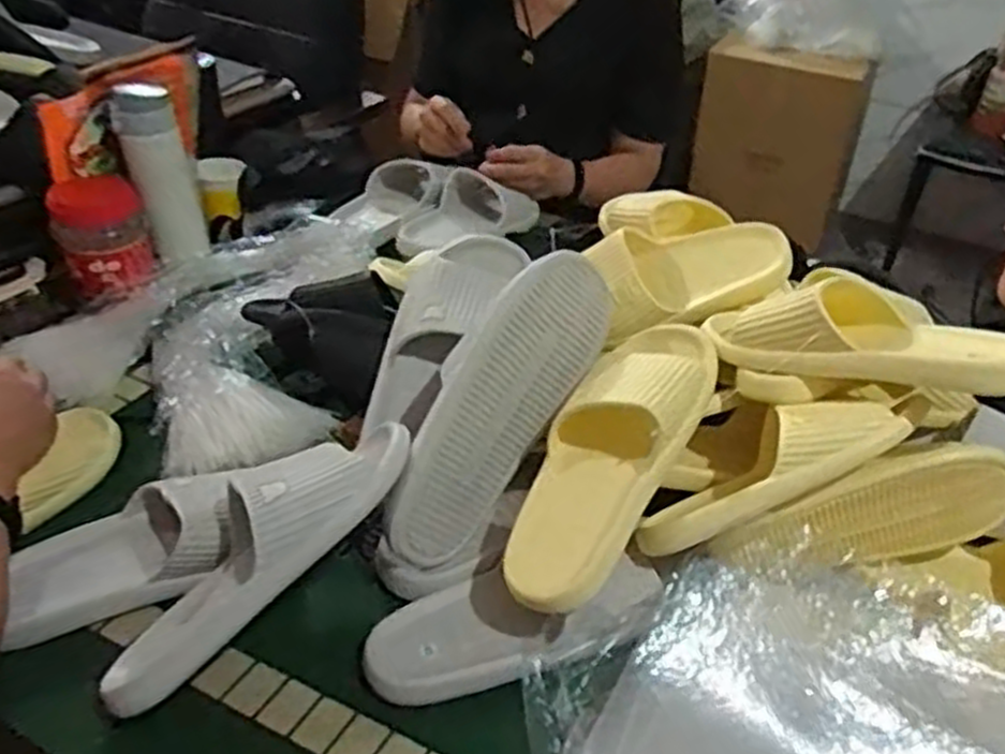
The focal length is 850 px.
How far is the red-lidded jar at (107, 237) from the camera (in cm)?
95.2
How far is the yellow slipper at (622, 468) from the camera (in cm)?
66.5
